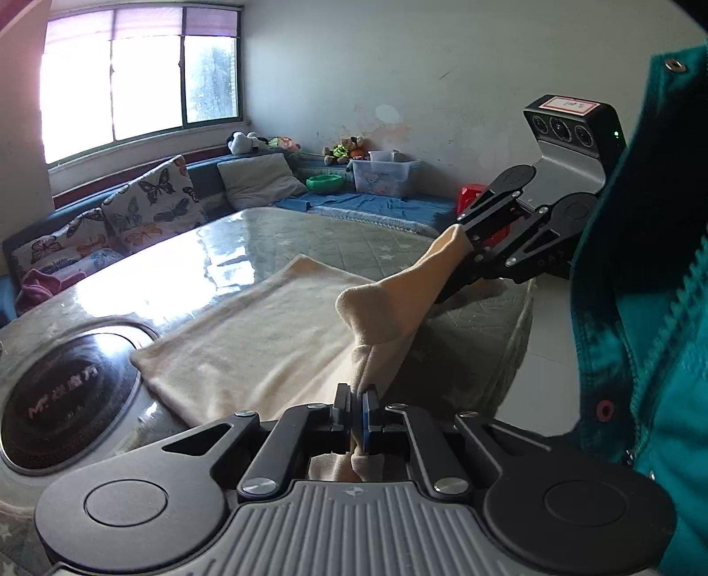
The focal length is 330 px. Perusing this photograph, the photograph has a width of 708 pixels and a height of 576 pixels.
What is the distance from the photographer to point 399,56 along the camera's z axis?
5.732 ft

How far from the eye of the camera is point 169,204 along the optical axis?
166.8cm

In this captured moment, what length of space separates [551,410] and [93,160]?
319.5 centimetres

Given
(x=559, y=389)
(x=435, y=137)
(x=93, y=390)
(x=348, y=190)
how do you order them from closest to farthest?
(x=93, y=390) → (x=559, y=389) → (x=435, y=137) → (x=348, y=190)

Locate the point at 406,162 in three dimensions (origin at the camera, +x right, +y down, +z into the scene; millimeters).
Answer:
(333, -948, 1925)

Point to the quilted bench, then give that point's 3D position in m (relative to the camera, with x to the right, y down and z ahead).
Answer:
(345, 239), at (-0.015, -0.127, 0.575)

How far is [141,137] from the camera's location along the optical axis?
6.635ft

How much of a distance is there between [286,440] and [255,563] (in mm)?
40

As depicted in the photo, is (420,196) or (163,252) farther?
(420,196)

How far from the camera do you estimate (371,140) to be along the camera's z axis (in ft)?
7.231

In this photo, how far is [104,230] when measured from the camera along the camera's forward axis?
138.0 centimetres

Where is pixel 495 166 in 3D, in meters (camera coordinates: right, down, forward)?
(0.896, -0.921, 1.808)

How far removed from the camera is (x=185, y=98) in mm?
2191

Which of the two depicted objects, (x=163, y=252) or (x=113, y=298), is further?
(x=163, y=252)

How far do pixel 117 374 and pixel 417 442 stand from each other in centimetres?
33.7

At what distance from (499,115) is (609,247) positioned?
2.020m

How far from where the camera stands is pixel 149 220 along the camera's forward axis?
157.7 cm

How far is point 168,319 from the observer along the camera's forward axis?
0.360m

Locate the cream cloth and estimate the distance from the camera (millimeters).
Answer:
(248,350), 308 millimeters
